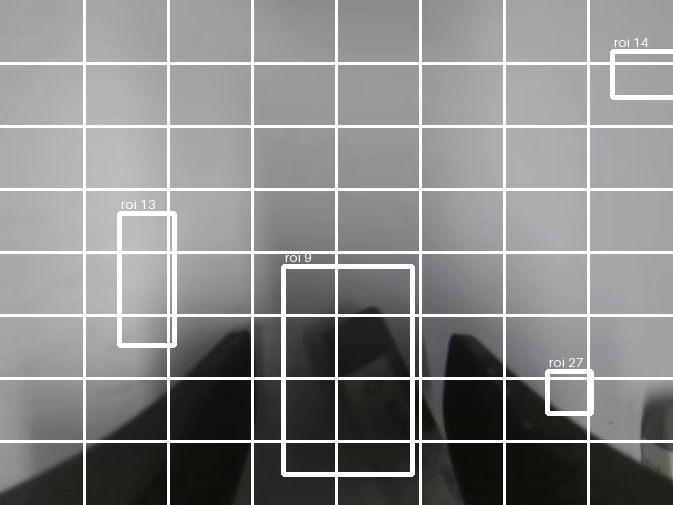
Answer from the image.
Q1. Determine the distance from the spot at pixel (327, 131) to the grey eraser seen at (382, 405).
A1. 6.5cm.

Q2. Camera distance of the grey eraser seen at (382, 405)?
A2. 11.9cm.

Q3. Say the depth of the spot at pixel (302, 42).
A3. 12.2cm.

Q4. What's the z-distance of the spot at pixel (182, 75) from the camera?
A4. 11.7cm.

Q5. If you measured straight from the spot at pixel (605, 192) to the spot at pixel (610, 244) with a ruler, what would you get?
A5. 1.4cm.

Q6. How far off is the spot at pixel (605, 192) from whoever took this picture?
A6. 13.8cm.

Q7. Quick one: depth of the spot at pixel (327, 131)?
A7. 12.4cm.

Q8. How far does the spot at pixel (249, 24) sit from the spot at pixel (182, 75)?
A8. 2.0cm.

